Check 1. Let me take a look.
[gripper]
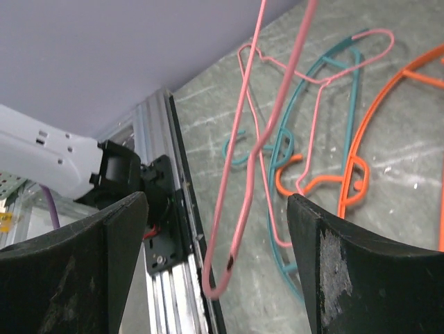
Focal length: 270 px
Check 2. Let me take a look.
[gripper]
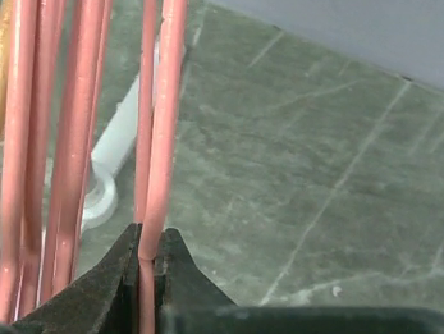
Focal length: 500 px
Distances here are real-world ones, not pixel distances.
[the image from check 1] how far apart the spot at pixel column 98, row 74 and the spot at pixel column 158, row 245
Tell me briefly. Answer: About 375 millimeters, straight-line.
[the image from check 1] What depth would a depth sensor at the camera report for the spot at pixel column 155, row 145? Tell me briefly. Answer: 538 millimeters, roughly.
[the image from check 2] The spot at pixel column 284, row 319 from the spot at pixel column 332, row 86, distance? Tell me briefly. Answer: It comes to 550 millimeters.
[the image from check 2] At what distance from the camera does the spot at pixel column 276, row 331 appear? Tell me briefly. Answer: Estimated at 34 millimeters.
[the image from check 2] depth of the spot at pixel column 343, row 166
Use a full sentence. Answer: The spot at pixel column 343, row 166 sits about 529 millimeters away.
